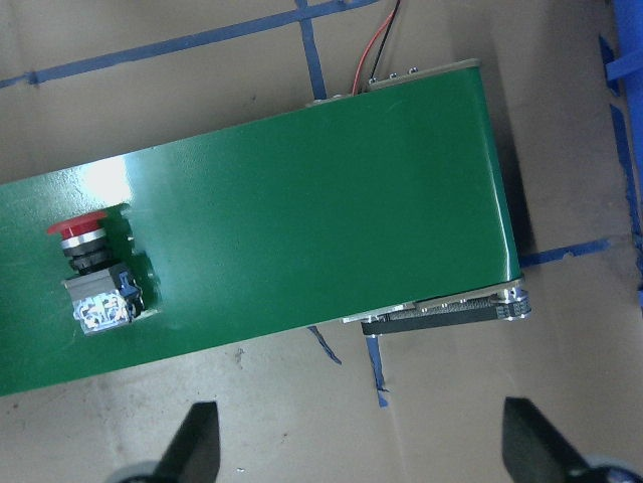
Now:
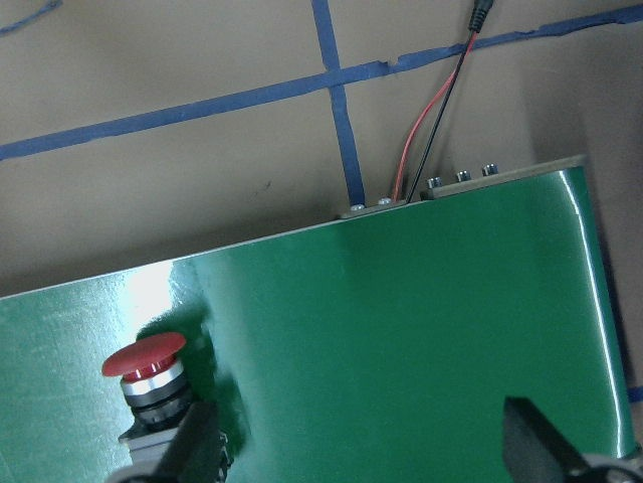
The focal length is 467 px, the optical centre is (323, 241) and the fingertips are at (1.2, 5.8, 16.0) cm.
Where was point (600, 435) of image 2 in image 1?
[493, 264]
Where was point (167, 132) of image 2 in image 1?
[173, 57]
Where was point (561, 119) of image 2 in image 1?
[477, 42]
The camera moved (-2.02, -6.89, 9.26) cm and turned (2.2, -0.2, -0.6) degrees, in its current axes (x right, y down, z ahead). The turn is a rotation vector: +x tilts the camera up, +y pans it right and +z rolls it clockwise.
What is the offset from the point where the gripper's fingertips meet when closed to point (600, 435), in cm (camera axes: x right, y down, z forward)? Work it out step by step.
Match in image 1: (493, 264)
Lens distortion: small
With the camera's turn undone = (493, 264) rotated by (-2.2, 0.2, 0.6) degrees = (495, 284)
Shift in y = 284 − 435 = -151 px
Pixels from centre = 284 − 241 = 43 px
Depth = (focal length × move down − pixels from centre × move ahead) ÷ shift = (467 × (-6.89) − 43 × 9.26) ÷ (-151) = (-3217.63 − 398.18) ÷ (-151) = -3615.81 ÷ (-151) = 23.9 cm
Right of the camera = (x − centre x) × depth ÷ focal length = (600 − 323) × 23.9 ÷ 467 = 14.2 cm
Down from the camera = (y − centre y) × depth ÷ focal length = (435 − 241) × 23.9 ÷ 467 = 9.9 cm
From the fingertips = (right, down, depth) − fingertips = (14.2, 9.9, 23.9) − (1.2, 5.8, 16.0) = (13.0, 4.1, 7.9) cm
Between the fingers? no
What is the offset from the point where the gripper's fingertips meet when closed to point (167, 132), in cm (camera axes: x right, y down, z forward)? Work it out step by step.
Match in image 1: (173, 57)
Lens distortion: small
With the camera's turn undone = (173, 57) rotated by (-2.2, 0.2, 0.6) degrees = (179, 76)
Shift in y = 76 − 132 = -56 px
Pixels from centre = 76 − 241 = -165 px
Depth = (focal length × move down − pixels from centre × move ahead) ÷ shift = (467 × (-6.89) − (-165) × 9.26) ÷ (-56) = (-3217.63 − (-1527.9)) ÷ (-56) = -1689.73 ÷ (-56) = 30.2 cm
Right of the camera = (x − centre x) × depth ÷ focal length = (167 − 323) × 30.2 ÷ 467 = -10.1 cm
Down from the camera = (y − centre y) × depth ÷ focal length = (132 − 241) × 30.2 ÷ 467 = -7.0 cm
From the fingertips = (right, down, depth) − fingertips = (-10.1, -7.0, 30.2) − (1.2, 5.8, 16.0) = (-11.3, -12.8, 14.2) cm
Between the fingers? no
